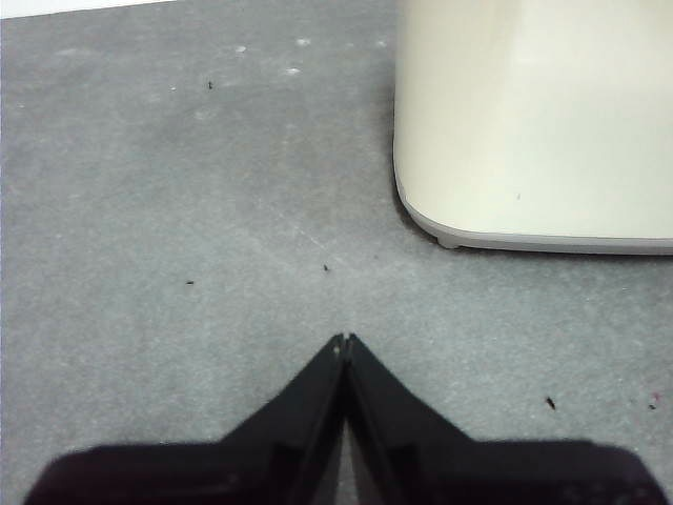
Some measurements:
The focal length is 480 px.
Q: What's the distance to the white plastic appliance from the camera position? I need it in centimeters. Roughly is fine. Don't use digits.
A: nineteen centimetres
